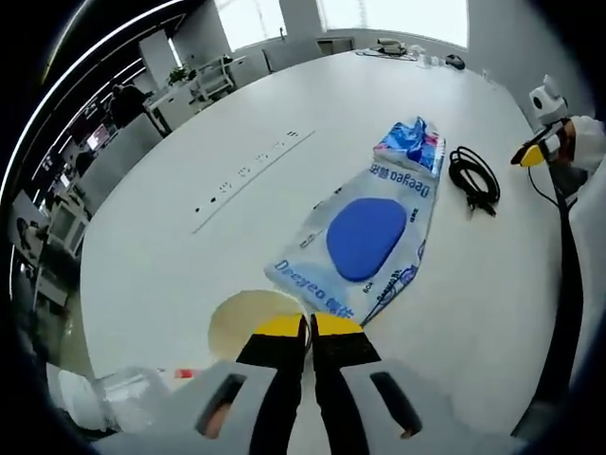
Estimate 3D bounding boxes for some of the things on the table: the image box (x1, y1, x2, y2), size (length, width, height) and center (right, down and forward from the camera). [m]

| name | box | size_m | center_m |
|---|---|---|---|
| white plastic bag | [264, 118, 444, 325] | [0.358, 0.131, 0.030] | [0.115, -0.059, 0.235] |

